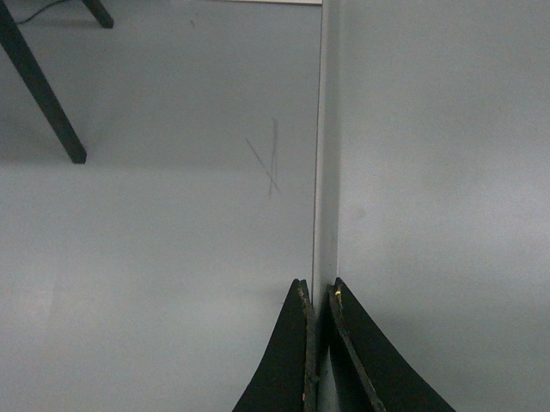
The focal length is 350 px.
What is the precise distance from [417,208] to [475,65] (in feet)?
0.200

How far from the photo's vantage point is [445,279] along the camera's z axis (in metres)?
0.108

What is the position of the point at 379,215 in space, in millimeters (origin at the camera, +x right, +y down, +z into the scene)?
(31, 0, 114)

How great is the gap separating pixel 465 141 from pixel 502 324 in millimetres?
61

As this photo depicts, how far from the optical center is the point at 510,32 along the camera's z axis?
131 millimetres

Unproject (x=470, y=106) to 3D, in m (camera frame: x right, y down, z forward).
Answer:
(0.067, -0.039, 0.124)

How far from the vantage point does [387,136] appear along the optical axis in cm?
12.0

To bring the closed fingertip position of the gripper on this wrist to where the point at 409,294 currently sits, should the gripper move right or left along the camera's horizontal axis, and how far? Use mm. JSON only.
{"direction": "right", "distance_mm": 30}

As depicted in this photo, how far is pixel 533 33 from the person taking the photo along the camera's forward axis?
0.131m

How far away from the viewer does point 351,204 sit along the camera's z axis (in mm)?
115

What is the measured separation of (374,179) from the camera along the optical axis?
4.59 inches

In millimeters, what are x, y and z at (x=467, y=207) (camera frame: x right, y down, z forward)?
(60, -2, 115)

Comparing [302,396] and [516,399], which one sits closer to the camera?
[302,396]

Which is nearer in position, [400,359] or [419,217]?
[400,359]

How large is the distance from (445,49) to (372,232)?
76mm

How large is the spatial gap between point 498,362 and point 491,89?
0.093m

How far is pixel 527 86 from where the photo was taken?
126mm

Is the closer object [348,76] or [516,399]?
[516,399]

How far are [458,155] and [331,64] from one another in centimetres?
5.4

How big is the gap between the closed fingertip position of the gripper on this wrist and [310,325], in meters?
0.021

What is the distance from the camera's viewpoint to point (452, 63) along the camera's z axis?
128 mm

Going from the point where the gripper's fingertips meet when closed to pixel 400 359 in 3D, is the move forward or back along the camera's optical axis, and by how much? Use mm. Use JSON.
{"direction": "back", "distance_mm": 30}

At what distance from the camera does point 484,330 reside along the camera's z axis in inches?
4.09

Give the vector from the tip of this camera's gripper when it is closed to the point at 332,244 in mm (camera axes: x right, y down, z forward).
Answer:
(6, -14, 4)

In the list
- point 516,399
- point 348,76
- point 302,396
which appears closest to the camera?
point 302,396

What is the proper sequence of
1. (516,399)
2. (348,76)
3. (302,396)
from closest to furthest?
(302,396) → (516,399) → (348,76)
